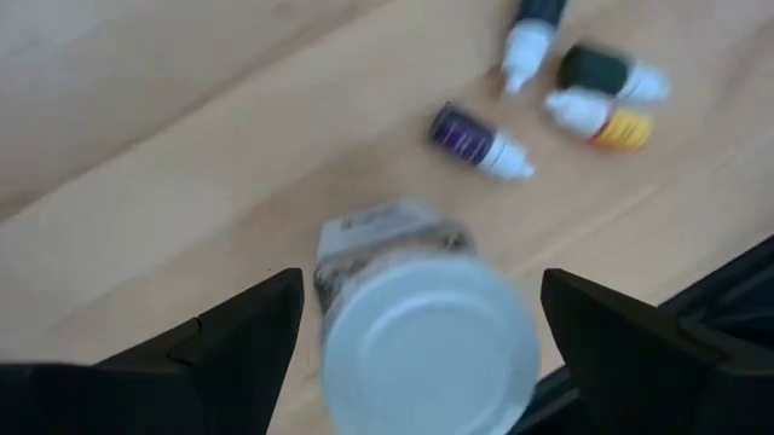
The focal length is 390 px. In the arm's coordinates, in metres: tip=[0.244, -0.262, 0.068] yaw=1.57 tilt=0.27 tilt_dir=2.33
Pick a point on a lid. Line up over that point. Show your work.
Lid: at (428, 344)
Spot straight below the gripper: (426, 289)
Error right in the picture ≈ -0.007 m
Error up in the picture ≈ -0.002 m
Picture right, in the arm's axes = (cos(yaw), sin(yaw)) = (cos(1.57), sin(1.57)) = (0.001, 1.000)
Picture up, in the arm's axes = (-sin(yaw), cos(yaw)) = (-1.000, 0.001)
Move = error right * picture right + error up * picture up = -0.007 * (0.001, 1.000) + (-0.002) * (-1.000, 0.001) = (0.002, -0.007) m
Target = tip + move = (0.244, -0.262) + (0.002, -0.007) = (0.246, -0.269) m
Length of the move = sqrt(0.002^2 + (-0.007)^2) = 0.007 m
Lined up before moving (within 0.02 m)? 0.007 < 0.02, so yes
